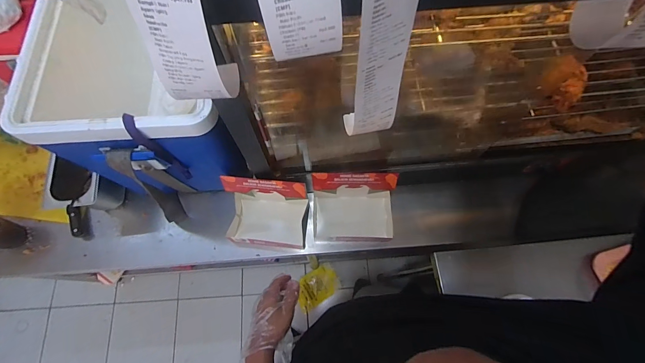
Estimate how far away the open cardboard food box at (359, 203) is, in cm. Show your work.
Edges: (311, 183), (397, 183)
Physical span ~ 19.3 cm
Span in pixels = 397 - 311 = 86 px
Focal length ~ 320 px
Distance from the camera = focal length * physical span / span in pixels = 320 * 19.3 / 86 = 71.8 cm
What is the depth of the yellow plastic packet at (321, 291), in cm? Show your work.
Edges: (298, 301), (337, 275)
Physical span ~ 22.3 cm
Span in pixels = sqrt((337 - 298)**2 + (301 - 275)**2) = 47 px
Distance from the camera = focal length * physical span / span in pixels = 320 * 22.3 / 47 = 151.8 cm
